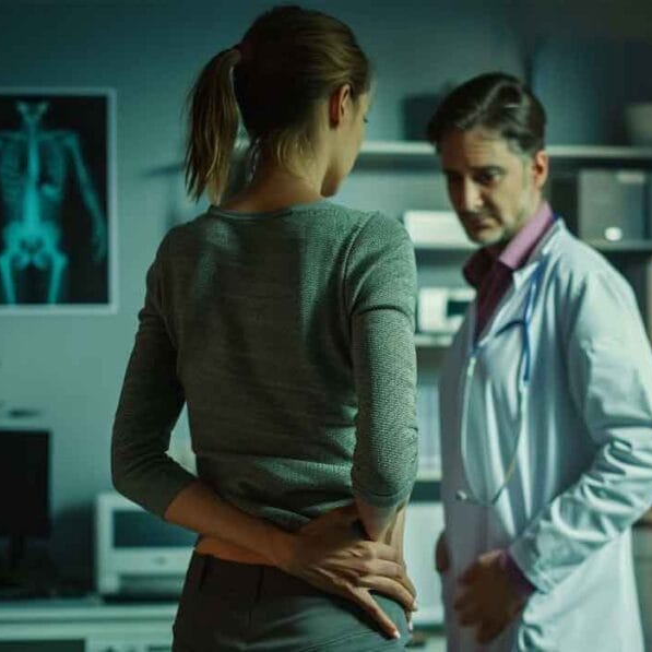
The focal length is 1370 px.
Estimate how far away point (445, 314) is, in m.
4.29
